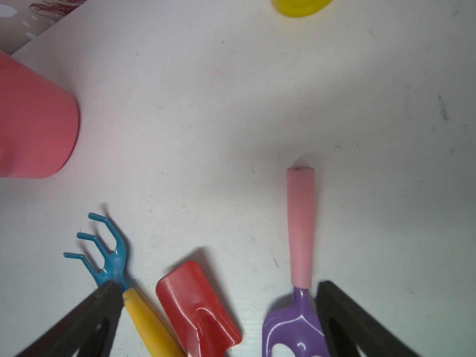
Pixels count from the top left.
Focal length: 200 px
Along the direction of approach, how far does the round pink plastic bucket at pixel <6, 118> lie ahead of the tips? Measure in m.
0.190 metres

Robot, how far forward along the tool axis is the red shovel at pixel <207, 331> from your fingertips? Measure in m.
0.060 metres

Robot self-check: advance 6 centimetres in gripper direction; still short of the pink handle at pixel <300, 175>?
yes

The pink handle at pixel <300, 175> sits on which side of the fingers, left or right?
right

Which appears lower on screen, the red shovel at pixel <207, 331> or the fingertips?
the red shovel at pixel <207, 331>

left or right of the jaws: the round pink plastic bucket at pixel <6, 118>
left

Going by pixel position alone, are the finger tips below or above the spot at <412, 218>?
below

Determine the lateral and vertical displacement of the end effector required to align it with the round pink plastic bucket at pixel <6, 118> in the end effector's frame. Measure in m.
left: 0.268 metres / up: 0.037 metres

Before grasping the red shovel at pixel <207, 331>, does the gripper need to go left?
yes

